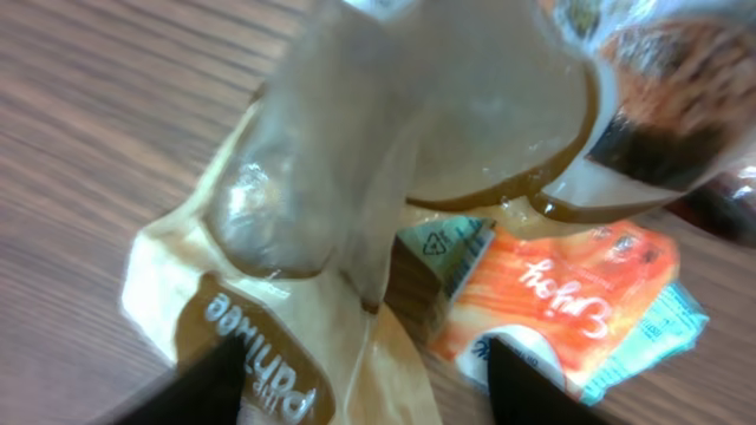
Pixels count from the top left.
The orange packet at (560, 293), left or right of the fingertips, and how much in mm? Tell me briefly.
=> Roughly 61 millimetres right for the orange packet at (560, 293).
What is the forward (approach-axis) distance from the jaw tips to the orange packet at (560, 293) in mm? Tell me briefly.
=> 31 millimetres ahead.
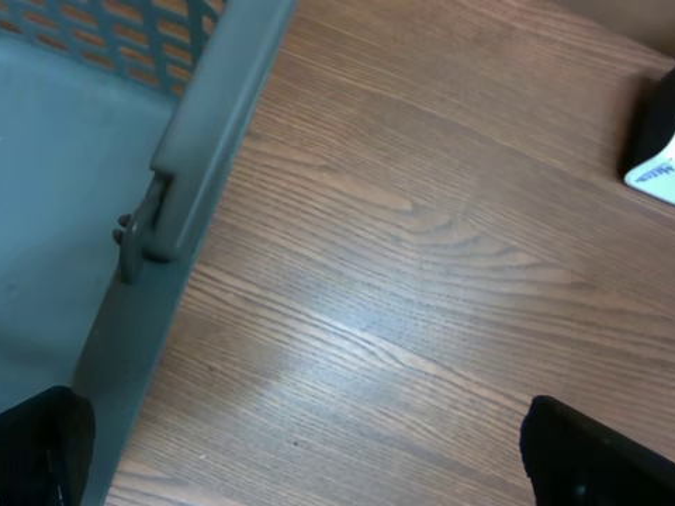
The grey basket at (24, 97), left or right of the fingertips, and how much in mm? Tell me briefly.
=> Roughly 232 millimetres left for the grey basket at (24, 97).
What is the forward (approach-axis) distance from the jaw tips to the grey basket at (24, 97) in mm? Tell me briefly.
=> 326 millimetres ahead.
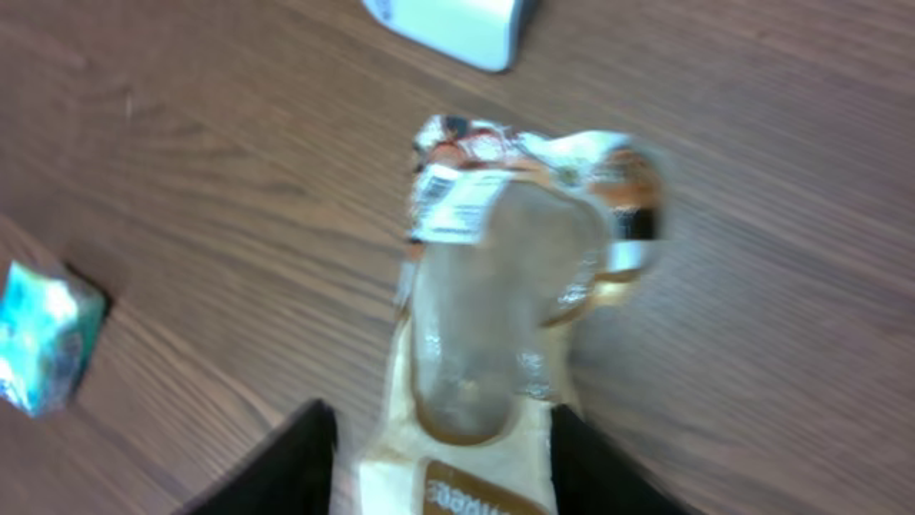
The green packet at (52, 308), left or right of the fingertips, and how much in mm? Tell me briefly.
=> Roughly 231 millimetres left for the green packet at (52, 308).
What is the forward (approach-axis) distance from the jaw tips to the green packet at (52, 308) in mm? Tell me briefly.
=> 153 millimetres ahead.
